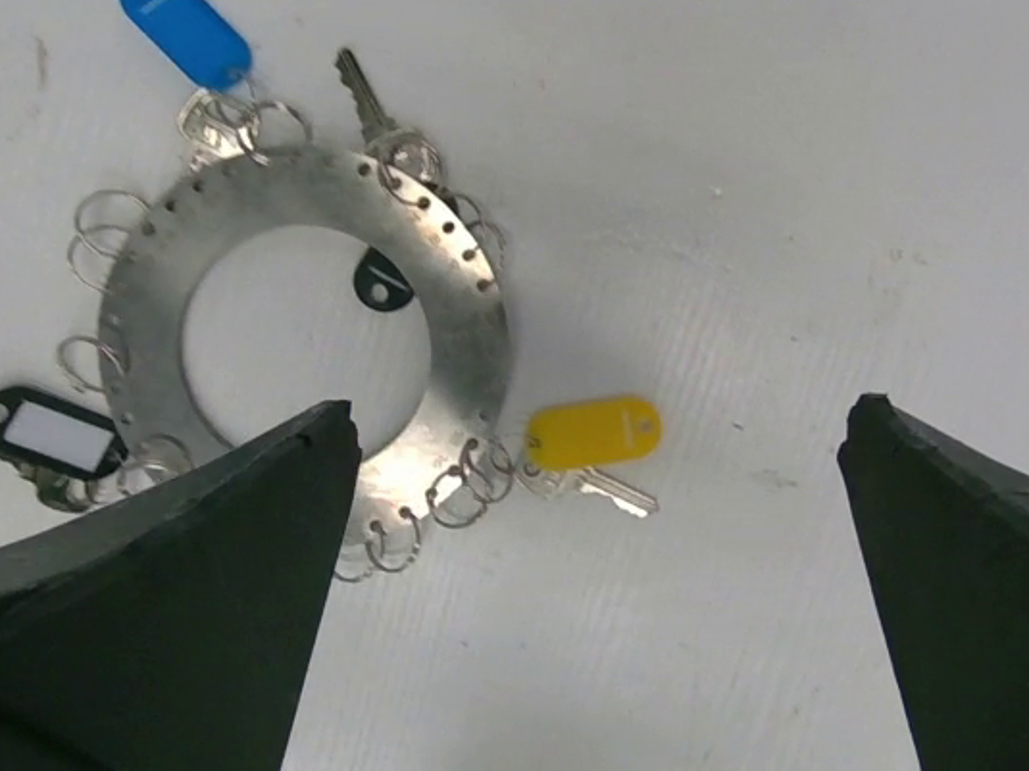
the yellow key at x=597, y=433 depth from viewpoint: 0.294 meters
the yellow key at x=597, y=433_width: 0.022 meters
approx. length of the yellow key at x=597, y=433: 0.048 meters
